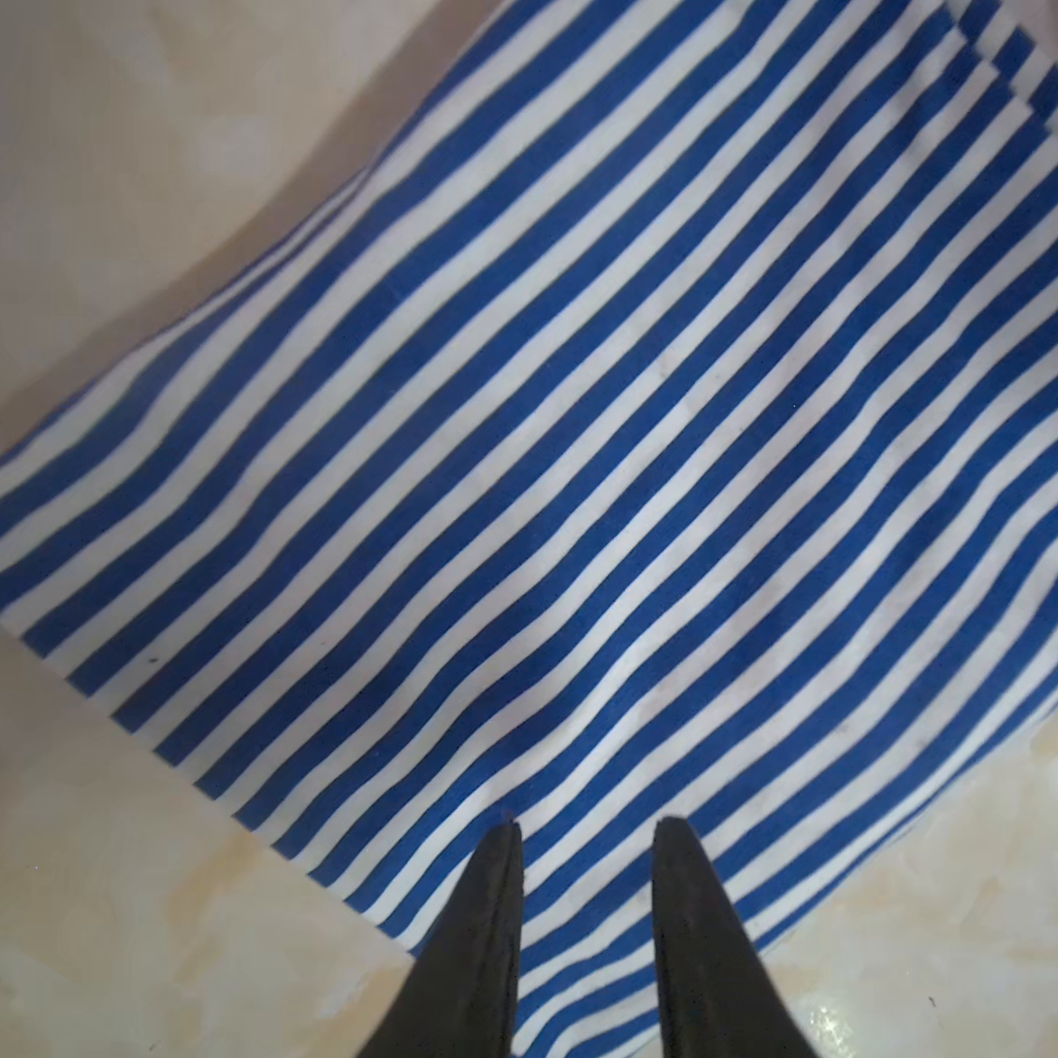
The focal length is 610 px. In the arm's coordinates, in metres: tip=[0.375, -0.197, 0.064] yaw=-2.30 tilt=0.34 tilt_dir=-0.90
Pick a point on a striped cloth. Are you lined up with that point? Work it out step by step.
Striped cloth: at (762, 393)
Where the gripper would land: (563, 730)
Offset right in the image ≈ 0.042 m
Offset up in the image ≈ 0.071 m
Image right, in the arm's axes = (cos(yaw), sin(yaw)) = (cos(-2.30), sin(-2.30)) = (-0.666, -0.746)
Image up, in the arm's axes = (-sin(yaw), cos(yaw)) = (0.746, -0.666)
Move = offset right × image right + offset up × image up = 0.042 × (-0.666, -0.746) + 0.071 × (0.746, -0.666) = (0.025, -0.079) m
Target = tip + move = (0.375, -0.197) + (0.025, -0.079) = (0.400, -0.276) m
Distance to move = √(0.025² + (-0.079)²) = 0.083 m
Lined up (within 0.02 m)? 0.083 ≥ 0.02, so no
